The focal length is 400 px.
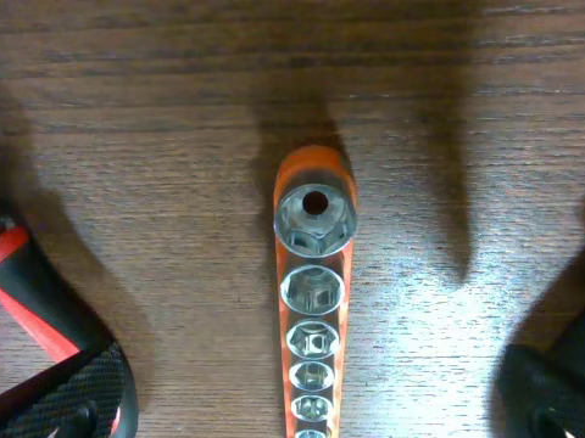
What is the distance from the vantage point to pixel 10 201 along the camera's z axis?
103 mm

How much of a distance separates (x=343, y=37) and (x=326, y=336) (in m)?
0.07

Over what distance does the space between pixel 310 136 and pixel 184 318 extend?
67 millimetres

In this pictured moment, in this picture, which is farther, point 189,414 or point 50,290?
point 189,414

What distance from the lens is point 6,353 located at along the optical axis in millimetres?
131

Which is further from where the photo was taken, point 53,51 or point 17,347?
point 17,347

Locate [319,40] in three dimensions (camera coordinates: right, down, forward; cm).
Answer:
(0.6, -3.7, 8.1)

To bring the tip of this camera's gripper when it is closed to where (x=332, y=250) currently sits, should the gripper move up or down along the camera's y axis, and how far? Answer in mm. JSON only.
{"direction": "up", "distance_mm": 28}

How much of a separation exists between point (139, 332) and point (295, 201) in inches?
2.98

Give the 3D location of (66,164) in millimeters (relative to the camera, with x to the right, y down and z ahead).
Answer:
(-55, -13, 97)

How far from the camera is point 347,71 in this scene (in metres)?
0.08

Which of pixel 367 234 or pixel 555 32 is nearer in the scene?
pixel 555 32

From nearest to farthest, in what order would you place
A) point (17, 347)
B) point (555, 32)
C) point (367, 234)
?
point (555, 32) < point (367, 234) < point (17, 347)

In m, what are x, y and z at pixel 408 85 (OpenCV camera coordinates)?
(0.025, -0.029, 0.083)

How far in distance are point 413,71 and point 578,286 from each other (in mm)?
76

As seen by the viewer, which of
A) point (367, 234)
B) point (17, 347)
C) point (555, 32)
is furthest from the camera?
point (17, 347)

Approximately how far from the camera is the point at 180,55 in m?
0.08

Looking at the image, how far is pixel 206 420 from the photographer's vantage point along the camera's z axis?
141 millimetres

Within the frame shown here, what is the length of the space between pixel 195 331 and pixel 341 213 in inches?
2.70

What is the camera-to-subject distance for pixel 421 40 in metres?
0.08

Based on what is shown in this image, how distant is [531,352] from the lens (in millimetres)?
83

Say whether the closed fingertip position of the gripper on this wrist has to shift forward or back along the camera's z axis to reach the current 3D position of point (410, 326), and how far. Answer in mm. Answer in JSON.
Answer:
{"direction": "forward", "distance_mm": 20}

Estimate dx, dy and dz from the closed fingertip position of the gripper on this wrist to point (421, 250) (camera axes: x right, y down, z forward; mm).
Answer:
(30, -26, 8)

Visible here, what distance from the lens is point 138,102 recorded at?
8.9 cm

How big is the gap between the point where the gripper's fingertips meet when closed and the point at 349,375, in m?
0.04

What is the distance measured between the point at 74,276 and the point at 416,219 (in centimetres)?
9.5

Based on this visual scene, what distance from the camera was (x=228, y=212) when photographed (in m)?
0.10
